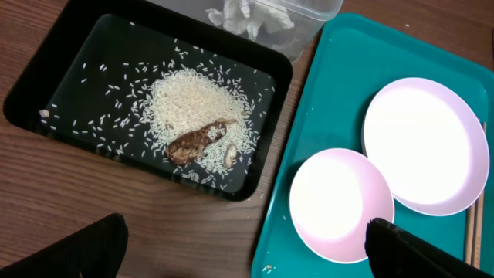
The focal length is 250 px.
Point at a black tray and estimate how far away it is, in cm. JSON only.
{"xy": [112, 33], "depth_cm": 31.6}
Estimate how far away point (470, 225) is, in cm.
33.1
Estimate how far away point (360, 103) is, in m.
0.352
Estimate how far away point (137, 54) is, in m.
0.316
